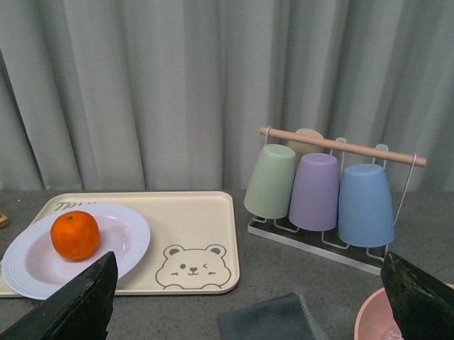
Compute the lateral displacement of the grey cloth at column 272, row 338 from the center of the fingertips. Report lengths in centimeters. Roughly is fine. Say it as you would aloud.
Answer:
Six centimetres to the right
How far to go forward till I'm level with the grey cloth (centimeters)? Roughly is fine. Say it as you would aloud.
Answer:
Seventeen centimetres
